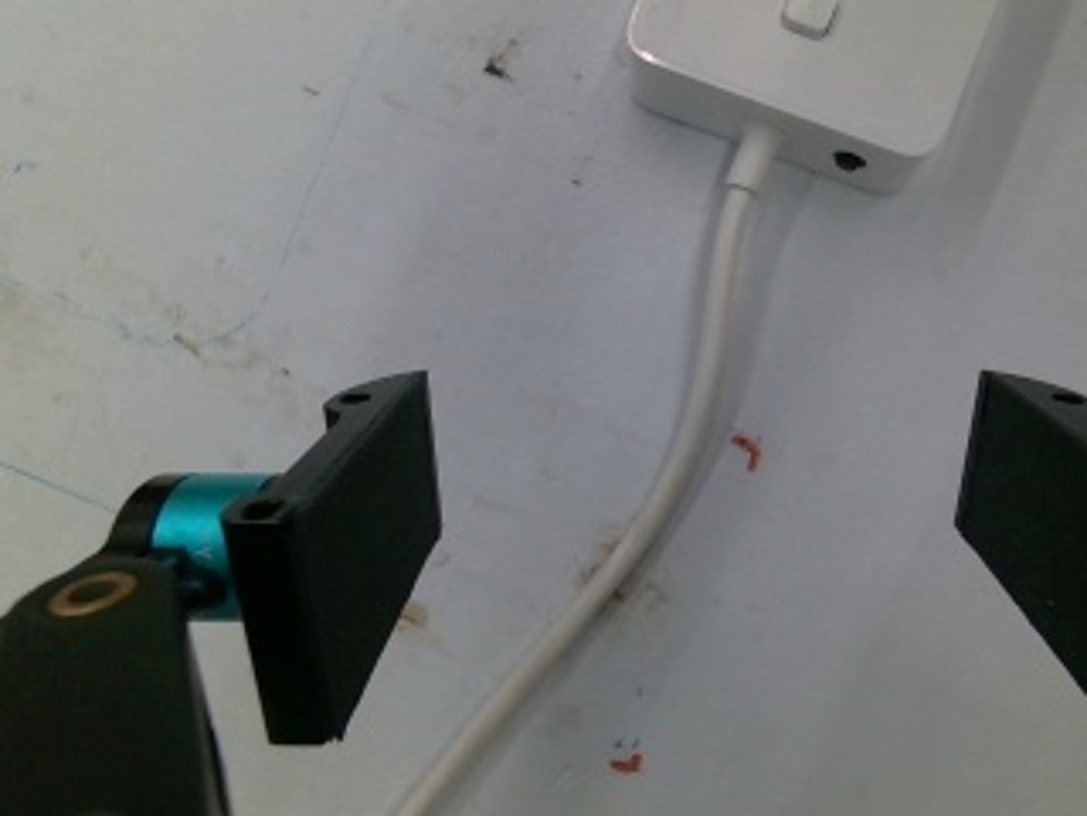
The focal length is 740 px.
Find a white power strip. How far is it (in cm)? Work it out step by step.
Pixel: (844, 73)
Edges: (636, 96), (959, 96)
Size in the image = 959 − 636 = 323 px
Actual size ≈ 8.5 cm
Distance from the camera = focal length × actual size ÷ size in the image = 740 × 8.5 ÷ 323 = 19.5 cm
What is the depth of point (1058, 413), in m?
0.091
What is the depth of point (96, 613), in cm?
6.2
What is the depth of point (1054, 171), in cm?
20.9
